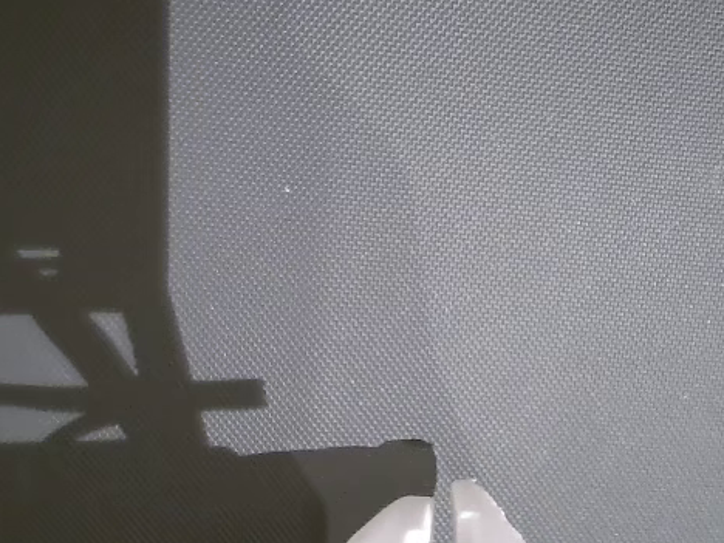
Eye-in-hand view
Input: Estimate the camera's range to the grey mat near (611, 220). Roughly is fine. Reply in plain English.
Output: Around 11 cm.
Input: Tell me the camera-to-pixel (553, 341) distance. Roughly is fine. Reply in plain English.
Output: 11 cm or so.
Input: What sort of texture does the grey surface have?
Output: A fine woven texture
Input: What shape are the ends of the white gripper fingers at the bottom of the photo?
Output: Tapered with rounded tips
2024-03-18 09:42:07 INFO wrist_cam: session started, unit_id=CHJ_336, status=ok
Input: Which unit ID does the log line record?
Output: The log line records the unit ID CHJ_336.
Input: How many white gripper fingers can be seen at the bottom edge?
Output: There are two white gripper fingers.
